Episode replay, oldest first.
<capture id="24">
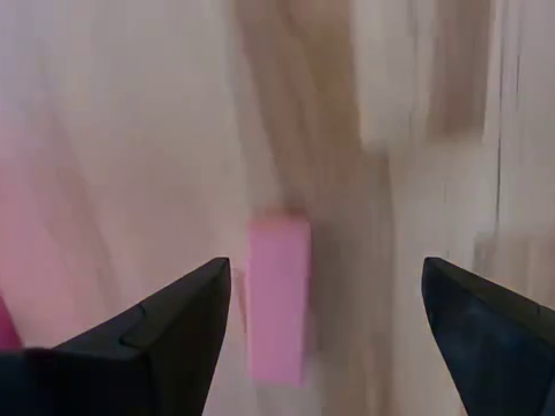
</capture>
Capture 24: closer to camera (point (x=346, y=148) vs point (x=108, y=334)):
Point (x=108, y=334)
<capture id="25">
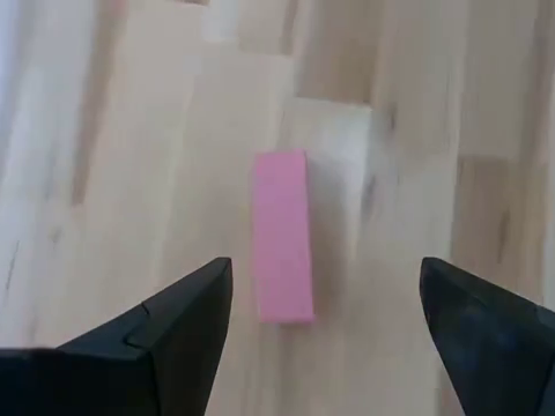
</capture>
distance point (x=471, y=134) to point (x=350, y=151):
6 cm
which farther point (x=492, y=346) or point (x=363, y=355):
Point (x=363, y=355)
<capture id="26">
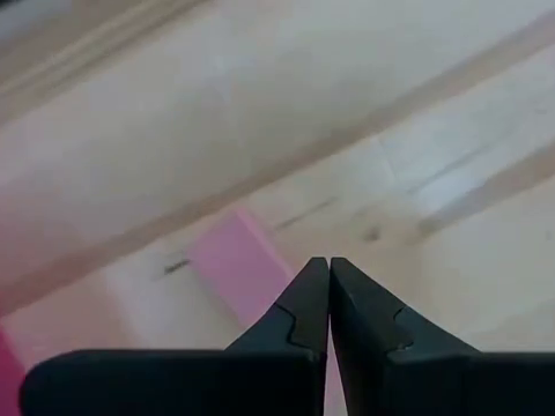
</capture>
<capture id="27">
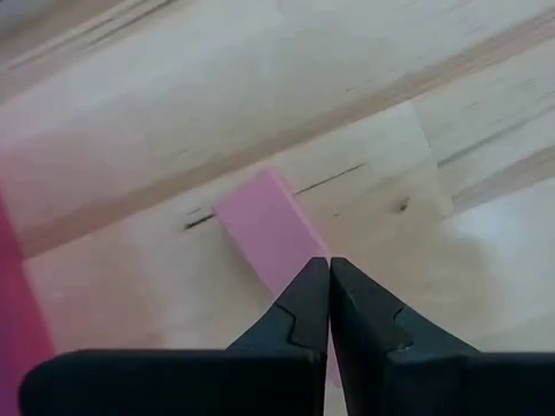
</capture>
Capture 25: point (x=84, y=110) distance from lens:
19 cm
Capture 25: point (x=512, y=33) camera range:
19 cm
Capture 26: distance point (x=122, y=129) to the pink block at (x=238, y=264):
6 cm
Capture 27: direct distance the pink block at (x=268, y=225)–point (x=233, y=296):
3 cm
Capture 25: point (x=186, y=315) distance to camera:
7 cm
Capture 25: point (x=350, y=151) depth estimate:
18 cm
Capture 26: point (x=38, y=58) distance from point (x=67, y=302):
9 cm
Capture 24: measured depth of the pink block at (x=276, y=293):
15 cm
